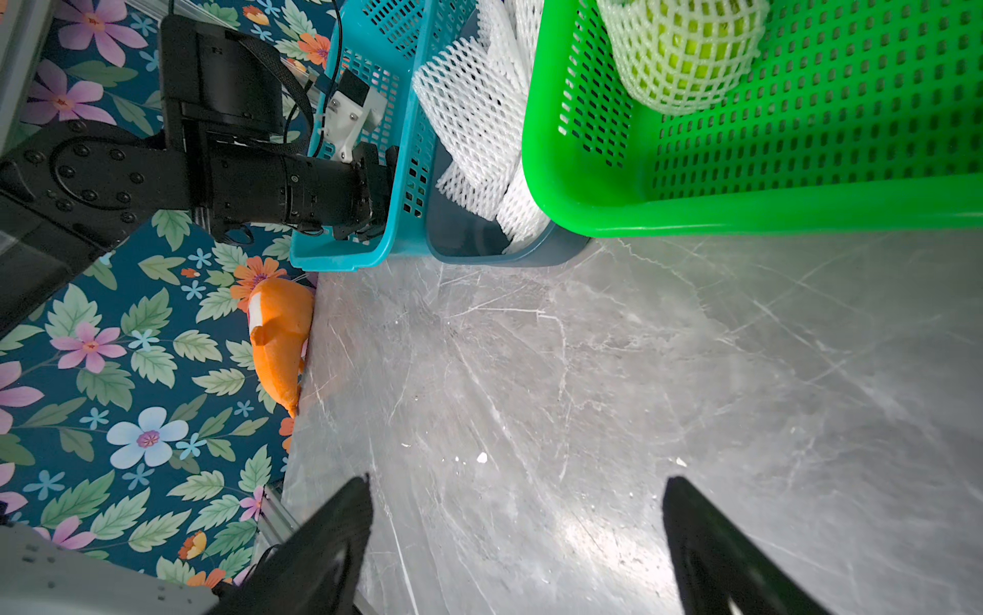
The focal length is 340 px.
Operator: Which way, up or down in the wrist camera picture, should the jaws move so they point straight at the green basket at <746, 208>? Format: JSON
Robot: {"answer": "up"}
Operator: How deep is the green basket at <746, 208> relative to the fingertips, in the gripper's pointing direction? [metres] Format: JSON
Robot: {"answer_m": 0.073}
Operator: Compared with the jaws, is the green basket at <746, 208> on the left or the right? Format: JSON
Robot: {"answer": "right"}
